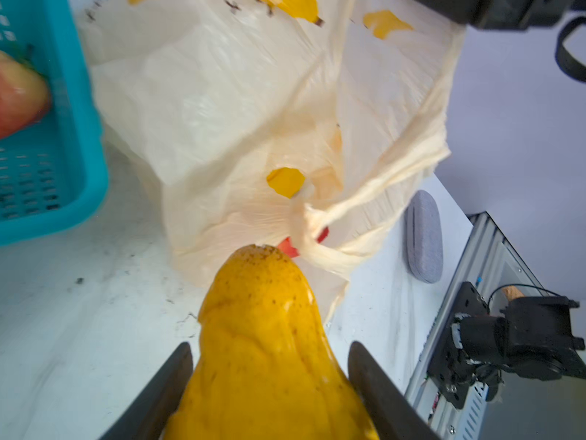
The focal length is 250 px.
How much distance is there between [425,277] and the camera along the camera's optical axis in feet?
1.393

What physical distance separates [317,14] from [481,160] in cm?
55.8

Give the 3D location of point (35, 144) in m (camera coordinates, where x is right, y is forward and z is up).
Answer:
(-0.259, 0.224, 0.071)

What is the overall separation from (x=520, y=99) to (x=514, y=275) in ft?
1.154

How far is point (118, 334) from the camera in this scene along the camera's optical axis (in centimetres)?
22.0

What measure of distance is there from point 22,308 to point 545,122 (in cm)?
77.7

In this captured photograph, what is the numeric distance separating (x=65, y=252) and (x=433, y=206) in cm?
54.7

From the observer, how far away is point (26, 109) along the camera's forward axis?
204mm

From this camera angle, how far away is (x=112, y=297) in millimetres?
226

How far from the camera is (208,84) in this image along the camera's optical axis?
159 mm

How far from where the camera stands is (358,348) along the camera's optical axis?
78mm

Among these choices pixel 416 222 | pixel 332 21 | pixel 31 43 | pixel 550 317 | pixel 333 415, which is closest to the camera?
pixel 333 415

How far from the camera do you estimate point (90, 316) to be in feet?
0.701

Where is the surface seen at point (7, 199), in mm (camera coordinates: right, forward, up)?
(-262, 202, 18)

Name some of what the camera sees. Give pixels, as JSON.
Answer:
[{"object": "handle strip", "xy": [364, 194]}, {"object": "yellow pear", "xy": [260, 304]}]

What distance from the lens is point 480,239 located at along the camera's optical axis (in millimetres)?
585

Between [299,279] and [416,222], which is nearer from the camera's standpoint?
[299,279]

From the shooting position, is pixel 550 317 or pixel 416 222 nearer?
pixel 550 317
